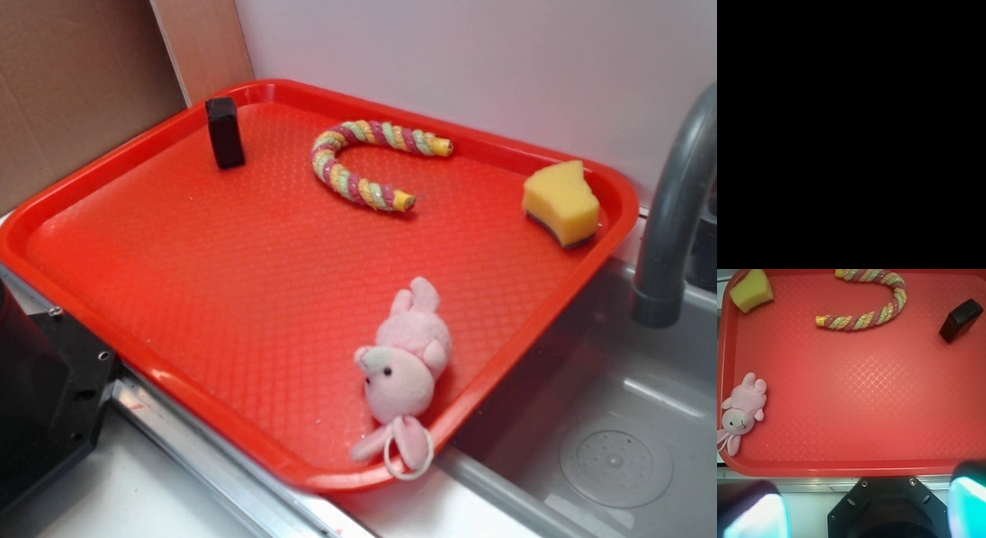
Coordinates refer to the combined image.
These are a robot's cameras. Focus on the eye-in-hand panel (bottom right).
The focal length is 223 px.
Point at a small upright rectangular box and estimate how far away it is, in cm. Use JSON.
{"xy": [961, 320], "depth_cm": 26.1}
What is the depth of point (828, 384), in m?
0.300
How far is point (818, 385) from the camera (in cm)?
30.0
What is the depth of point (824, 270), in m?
0.311
